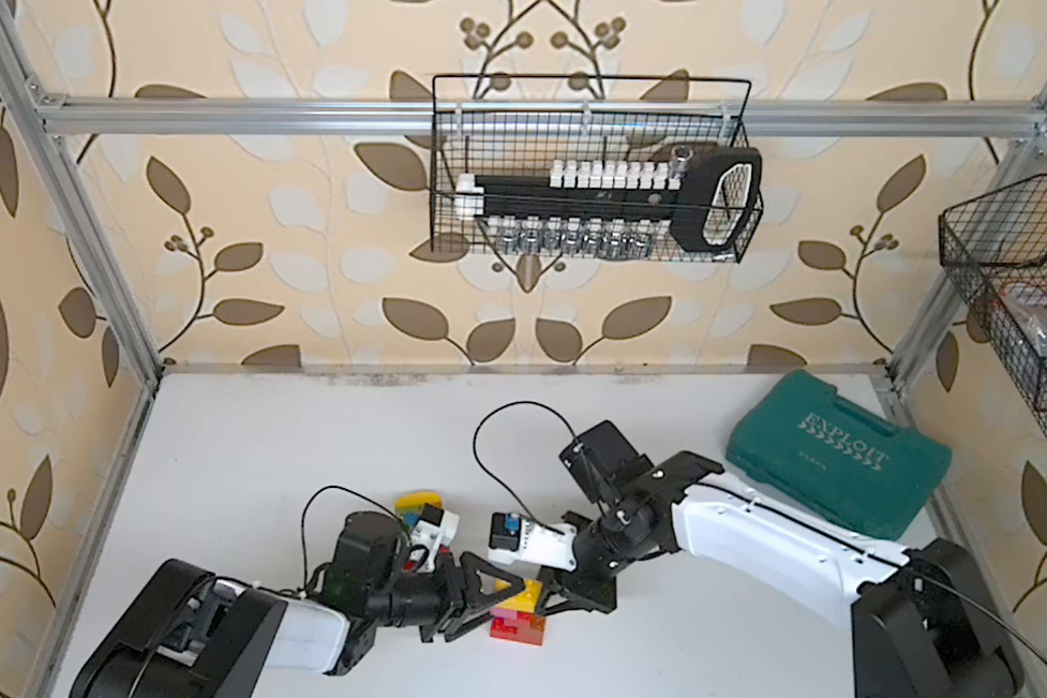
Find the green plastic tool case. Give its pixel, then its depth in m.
(799, 439), 1.084 m
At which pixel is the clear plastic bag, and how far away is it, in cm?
(1046, 328), 73.9 cm
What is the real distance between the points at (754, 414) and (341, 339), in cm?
62.5
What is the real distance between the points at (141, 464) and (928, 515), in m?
1.093
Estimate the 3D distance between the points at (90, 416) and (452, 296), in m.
0.528
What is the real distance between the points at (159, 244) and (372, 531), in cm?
59.1
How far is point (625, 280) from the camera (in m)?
1.132
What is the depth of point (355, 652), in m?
0.740
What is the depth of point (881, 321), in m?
1.189
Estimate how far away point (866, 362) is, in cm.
126.0
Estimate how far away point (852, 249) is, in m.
1.092
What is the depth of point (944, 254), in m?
0.899
